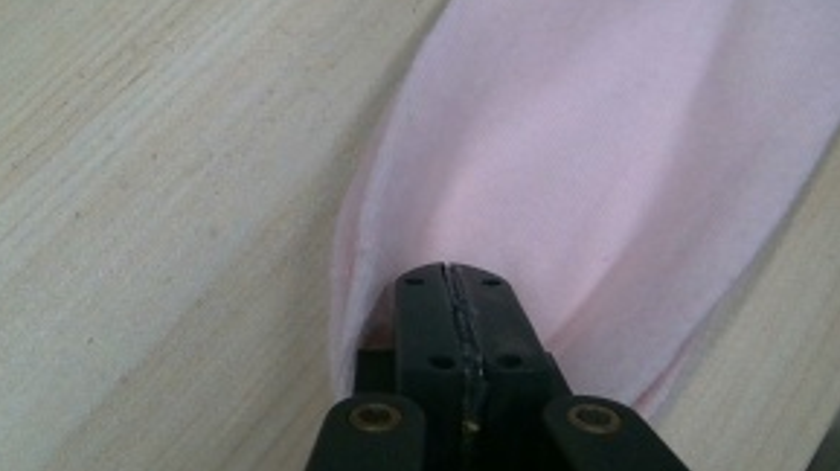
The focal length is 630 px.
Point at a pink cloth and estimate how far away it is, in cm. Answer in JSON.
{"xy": [588, 126], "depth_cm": 12.7}
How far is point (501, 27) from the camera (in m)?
0.126
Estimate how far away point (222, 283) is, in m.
0.114
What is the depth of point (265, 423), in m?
0.109
